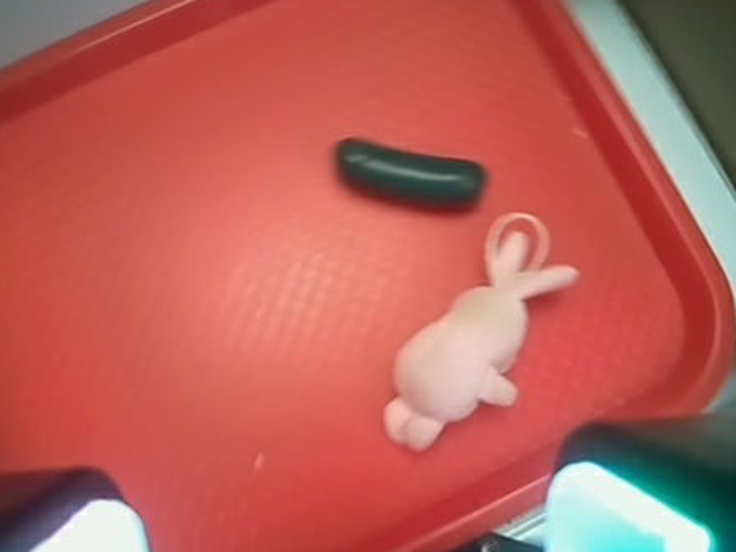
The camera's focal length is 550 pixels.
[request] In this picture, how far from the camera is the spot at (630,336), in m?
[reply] 0.27 metres
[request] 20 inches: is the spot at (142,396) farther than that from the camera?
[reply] No
